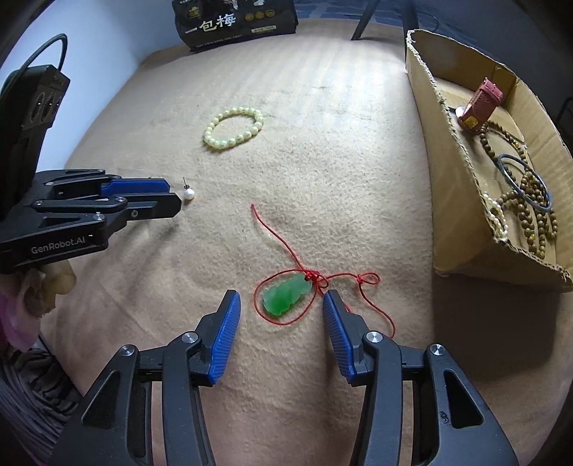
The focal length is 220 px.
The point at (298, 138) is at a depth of 16.4cm.
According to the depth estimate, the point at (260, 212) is 14.6cm from the camera.
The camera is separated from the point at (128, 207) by 11.3cm.
